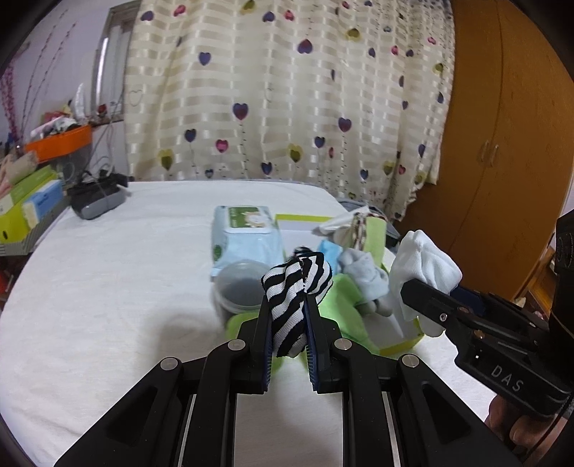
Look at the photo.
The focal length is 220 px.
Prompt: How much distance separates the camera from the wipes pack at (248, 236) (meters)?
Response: 0.276 m

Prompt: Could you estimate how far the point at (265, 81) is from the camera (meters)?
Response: 0.564 m

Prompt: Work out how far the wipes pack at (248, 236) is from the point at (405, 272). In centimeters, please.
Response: 19.4 cm

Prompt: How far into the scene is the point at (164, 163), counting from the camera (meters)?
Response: 0.621 m

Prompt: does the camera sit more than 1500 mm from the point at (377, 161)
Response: no

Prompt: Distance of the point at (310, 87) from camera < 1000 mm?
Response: yes

